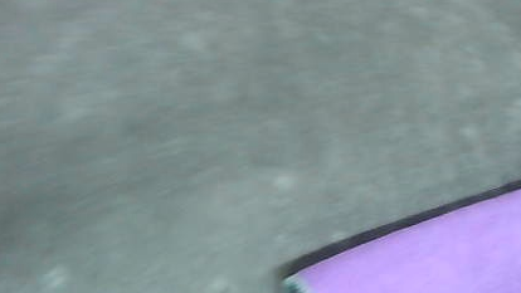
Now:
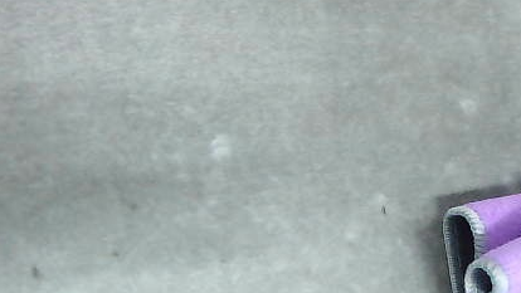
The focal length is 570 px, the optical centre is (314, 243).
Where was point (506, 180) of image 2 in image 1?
[336, 236]
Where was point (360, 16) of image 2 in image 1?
[166, 132]
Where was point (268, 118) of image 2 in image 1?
[98, 242]
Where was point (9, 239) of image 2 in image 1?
out of view
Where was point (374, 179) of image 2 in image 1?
[209, 267]
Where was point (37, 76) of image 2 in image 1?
out of view
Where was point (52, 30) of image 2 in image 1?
out of view
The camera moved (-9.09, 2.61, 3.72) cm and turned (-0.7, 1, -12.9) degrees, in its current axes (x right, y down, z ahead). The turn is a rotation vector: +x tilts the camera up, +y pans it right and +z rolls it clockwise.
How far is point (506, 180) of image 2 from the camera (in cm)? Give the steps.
Match in image 1: (336, 236)
Lens distortion: small
With the camera's turn undone = (336, 236) rotated by (0.7, -1, 12.9) degrees = (328, 233)
Shift in x = 328 - 506 = -178 px
Pixels from centre = 328 - 314 = 14 px
Depth = (focal length * move right - pixels from centre * move ahead) / shift = (570 * (-9.09) - 14 * 3.72) / (-178) = (-5181.3 - 52.08) / (-178) = -5233.38 / (-178) = 29.4 cm
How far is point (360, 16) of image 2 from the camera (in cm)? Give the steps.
Match in image 1: (166, 132)
Lens distortion: small
With the camera's turn undone = (166, 132) rotated by (0.7, -1, 12.9) degrees = (185, 93)
Shift in x = 185 - 360 = -175 px
Pixels from centre = 185 - 314 = -129 px
Depth = (focal length * move right - pixels from centre * move ahead) / shift = (570 * (-9.09) - (-129) * 3.72) / (-175) = (-5181.3 - (-479.88)) / (-175) = -4701.42 / (-175) = 26.9 cm
